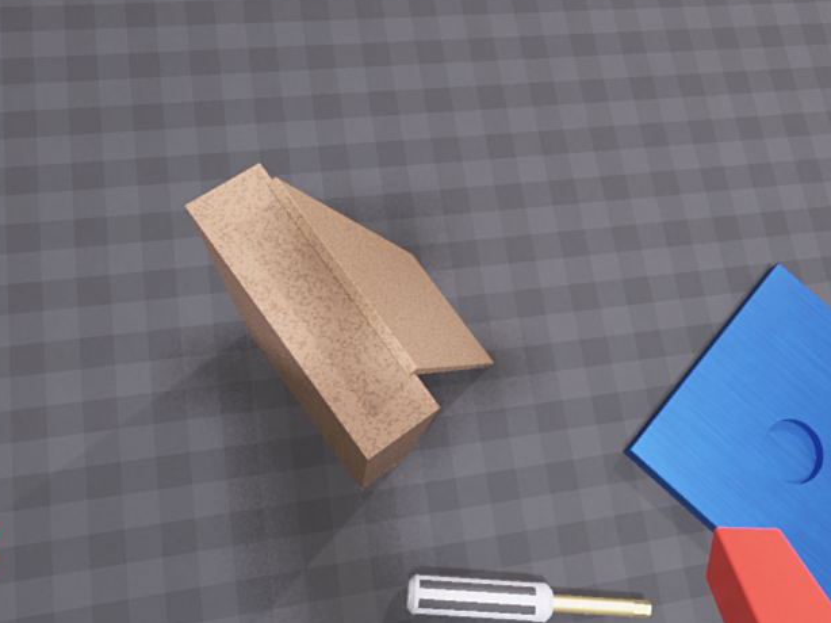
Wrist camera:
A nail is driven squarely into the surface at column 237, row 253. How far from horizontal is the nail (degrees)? around 90°
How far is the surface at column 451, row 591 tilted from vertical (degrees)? around 80°
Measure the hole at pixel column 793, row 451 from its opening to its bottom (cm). around 0.8 centimeters
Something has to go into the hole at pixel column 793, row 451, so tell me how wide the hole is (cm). around 3.9 centimeters
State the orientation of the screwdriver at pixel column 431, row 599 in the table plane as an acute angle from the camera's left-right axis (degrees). around 5°
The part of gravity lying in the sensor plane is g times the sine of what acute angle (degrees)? around 17°
